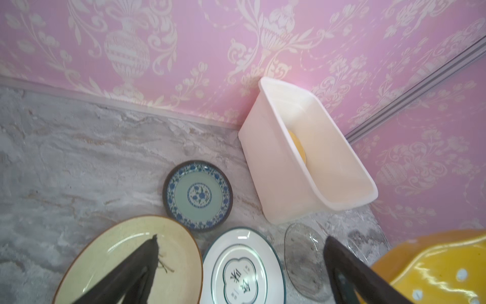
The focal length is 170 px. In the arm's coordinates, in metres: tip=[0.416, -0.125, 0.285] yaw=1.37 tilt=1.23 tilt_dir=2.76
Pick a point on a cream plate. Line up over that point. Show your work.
Cream plate: at (176, 287)
Where the gripper would land: (164, 289)
Offset right in the picture: about 0.018 m
Offset up in the picture: about 0.003 m
Picture right, in the arm's axes = (cos(yaw), sin(yaw)) = (cos(1.37), sin(1.37)) = (0.199, 0.980)
Picture up, in the arm's axes = (-sin(yaw), cos(yaw)) = (-0.980, 0.199)
Move = offset right * picture right + offset up * picture up = 0.018 * (0.199, 0.980) + 0.003 * (-0.980, 0.199) = (0.001, 0.018) m
Target = tip + move = (0.416, -0.125) + (0.001, 0.018) = (0.417, -0.107) m
Length of the move = sqrt(0.001^2 + 0.018^2) = 0.018 m
Lined up to begin with (within 0.02 m)? 0.018 < 0.02, so yes
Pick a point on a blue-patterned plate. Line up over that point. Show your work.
Blue-patterned plate: at (198, 192)
Where the gripper would land: (164, 289)
Offset right in the picture: about 0.028 m
Offset up in the picture: about 0.160 m
Picture right, in the arm's axes = (cos(yaw), sin(yaw)) = (cos(1.37), sin(1.37)) = (0.199, 0.980)
Picture up, in the arm's axes = (-sin(yaw), cos(yaw)) = (-0.980, 0.199)
Move = offset right * picture right + offset up * picture up = 0.028 * (0.199, 0.980) + 0.160 * (-0.980, 0.199) = (-0.151, 0.059) m
Target = tip + move = (0.416, -0.125) + (-0.151, 0.059) = (0.265, -0.066) m
Length of the move = sqrt((-0.151)^2 + 0.059^2) = 0.162 m
Lined up to begin with (within 0.02 m)? 0.162 >= 0.02, so no
